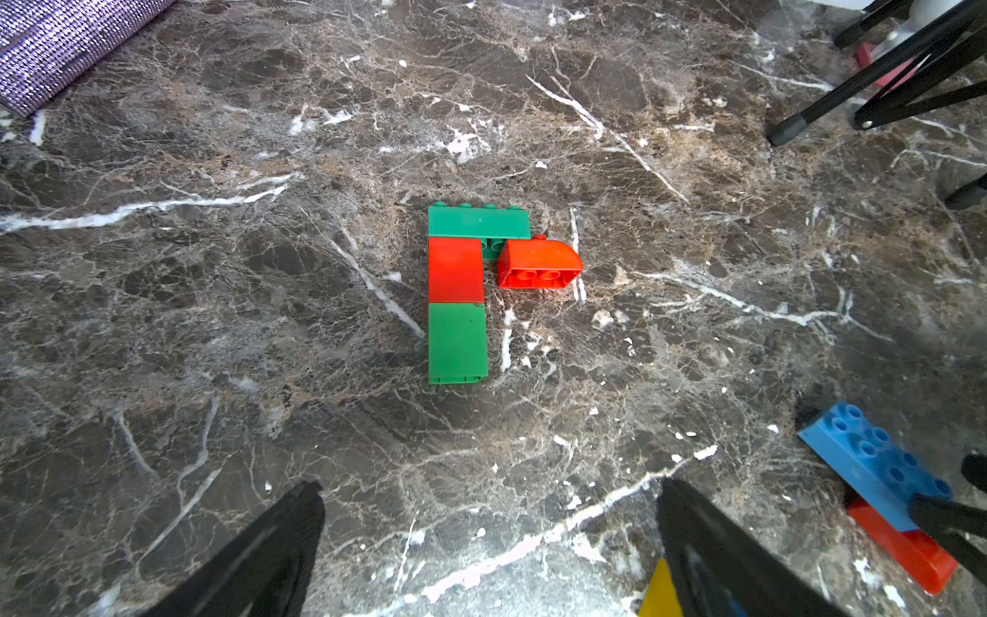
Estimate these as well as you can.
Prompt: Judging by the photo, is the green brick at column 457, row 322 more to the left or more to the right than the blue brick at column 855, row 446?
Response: left

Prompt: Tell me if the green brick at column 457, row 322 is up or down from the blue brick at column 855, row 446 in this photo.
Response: up

